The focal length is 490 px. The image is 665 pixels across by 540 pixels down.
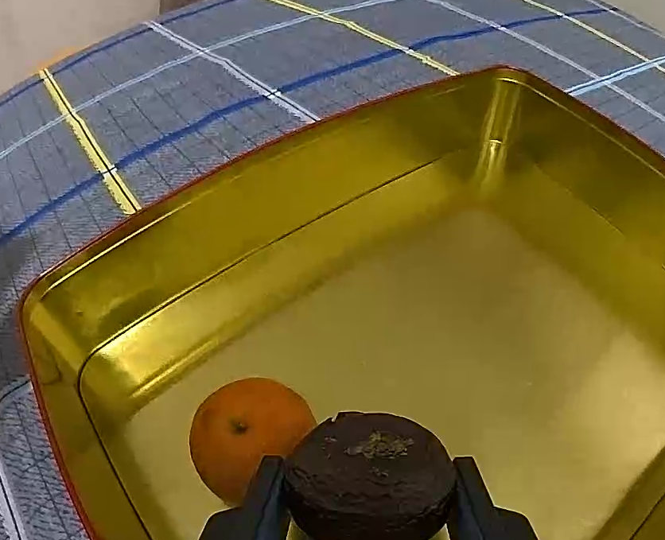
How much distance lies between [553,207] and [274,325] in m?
0.14

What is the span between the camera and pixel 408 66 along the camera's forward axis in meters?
0.31

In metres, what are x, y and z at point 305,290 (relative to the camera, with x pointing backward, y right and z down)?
(-0.189, -0.010, 0.008)

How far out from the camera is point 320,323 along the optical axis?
17.9 centimetres

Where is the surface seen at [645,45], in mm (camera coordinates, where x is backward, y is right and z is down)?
(-382, 304, -241)

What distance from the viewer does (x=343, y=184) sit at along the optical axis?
20.7 centimetres

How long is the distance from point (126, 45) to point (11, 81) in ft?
4.08

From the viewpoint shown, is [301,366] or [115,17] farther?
[115,17]

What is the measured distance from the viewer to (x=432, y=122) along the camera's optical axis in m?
0.21

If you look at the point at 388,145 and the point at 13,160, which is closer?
the point at 388,145

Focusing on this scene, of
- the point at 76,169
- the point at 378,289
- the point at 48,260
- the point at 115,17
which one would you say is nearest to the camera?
the point at 378,289

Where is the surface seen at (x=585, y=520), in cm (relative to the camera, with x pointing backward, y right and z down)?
(-12.6, 8.1, 7.8)

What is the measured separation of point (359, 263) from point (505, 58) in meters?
0.23

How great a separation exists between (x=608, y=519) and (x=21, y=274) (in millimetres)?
270

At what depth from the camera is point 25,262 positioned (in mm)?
212

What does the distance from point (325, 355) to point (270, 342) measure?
2.1 cm

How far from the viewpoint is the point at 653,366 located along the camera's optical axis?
0.16m

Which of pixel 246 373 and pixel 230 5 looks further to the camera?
pixel 230 5

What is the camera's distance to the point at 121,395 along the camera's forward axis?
163mm

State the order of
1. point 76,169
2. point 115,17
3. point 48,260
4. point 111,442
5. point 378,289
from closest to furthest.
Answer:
point 111,442, point 378,289, point 48,260, point 76,169, point 115,17

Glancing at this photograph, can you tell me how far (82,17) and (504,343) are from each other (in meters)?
1.59

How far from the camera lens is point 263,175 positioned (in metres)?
0.18

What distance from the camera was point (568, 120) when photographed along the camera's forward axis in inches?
7.91
